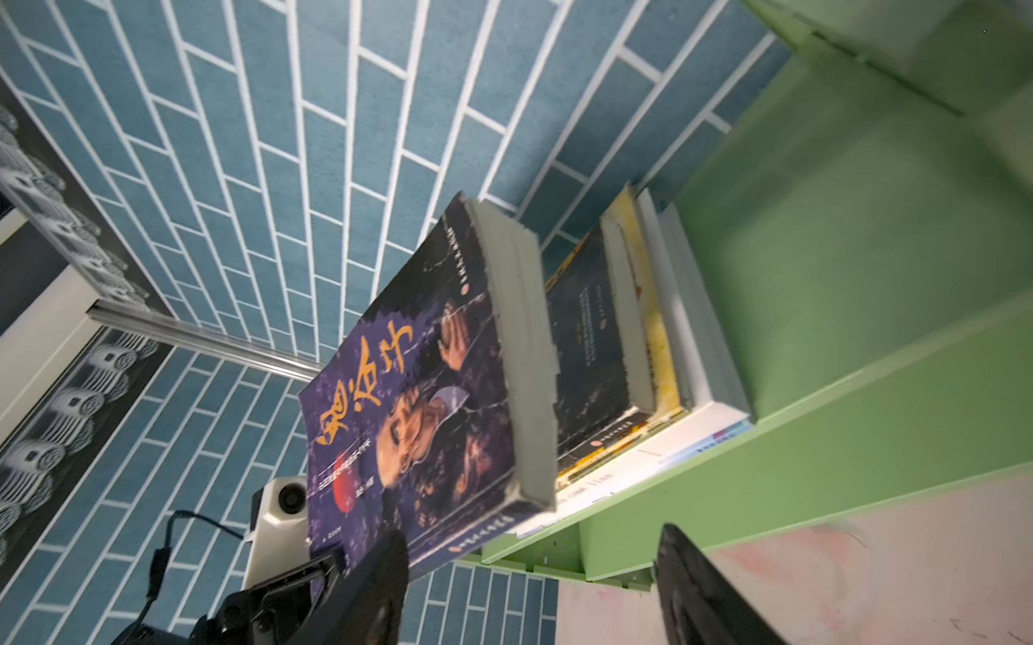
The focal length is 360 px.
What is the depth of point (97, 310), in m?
0.621
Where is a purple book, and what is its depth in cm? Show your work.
Position in the image: (428, 408)
Endpoints: (418, 249), (440, 564)
Size in pixels = √((440 - 418)² + (564 - 249)²) = 316 px
Physical size ≈ 14.8 cm
Distance from the camera = focal length × physical size / size in pixels = 360 × 14.8 / 316 = 16.9 cm
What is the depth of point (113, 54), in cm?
28.7
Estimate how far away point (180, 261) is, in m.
0.508
